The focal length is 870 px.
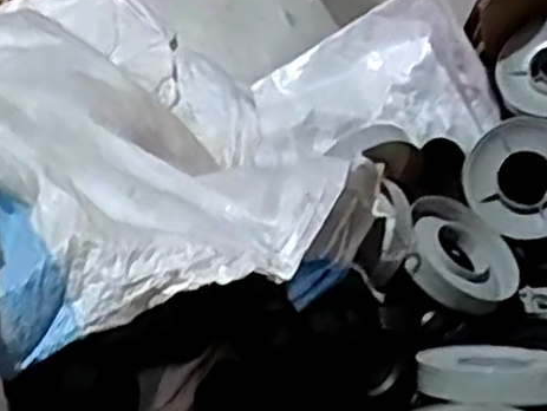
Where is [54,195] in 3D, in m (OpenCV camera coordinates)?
(-0.165, -0.008, 0.645)

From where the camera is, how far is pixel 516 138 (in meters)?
1.188

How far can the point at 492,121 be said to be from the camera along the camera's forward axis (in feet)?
4.239

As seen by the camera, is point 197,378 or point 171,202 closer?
point 171,202

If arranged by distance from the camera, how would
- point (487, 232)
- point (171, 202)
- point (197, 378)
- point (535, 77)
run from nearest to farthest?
point (171, 202) → point (197, 378) → point (487, 232) → point (535, 77)

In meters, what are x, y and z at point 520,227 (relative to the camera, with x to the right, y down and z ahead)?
(0.325, 0.030, 1.181)

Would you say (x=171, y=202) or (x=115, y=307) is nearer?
(x=115, y=307)

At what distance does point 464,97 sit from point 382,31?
162mm

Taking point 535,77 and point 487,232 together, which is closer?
point 487,232

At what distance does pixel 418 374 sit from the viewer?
36.71 inches

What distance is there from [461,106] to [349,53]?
200mm

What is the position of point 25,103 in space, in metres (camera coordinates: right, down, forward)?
(-0.262, -0.108, 0.907)

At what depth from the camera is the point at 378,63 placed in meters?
1.400

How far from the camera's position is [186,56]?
4.344 feet

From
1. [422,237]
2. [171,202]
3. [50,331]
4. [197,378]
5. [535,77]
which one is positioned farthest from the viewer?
[535,77]

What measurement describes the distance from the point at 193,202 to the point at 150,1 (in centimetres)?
84.2

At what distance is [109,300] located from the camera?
0.600 metres

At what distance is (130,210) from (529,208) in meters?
0.612

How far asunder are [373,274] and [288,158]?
11.27 inches

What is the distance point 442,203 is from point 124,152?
1.549 ft

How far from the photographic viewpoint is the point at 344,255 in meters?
0.994

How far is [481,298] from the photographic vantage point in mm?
1073

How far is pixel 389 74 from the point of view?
138.7 centimetres
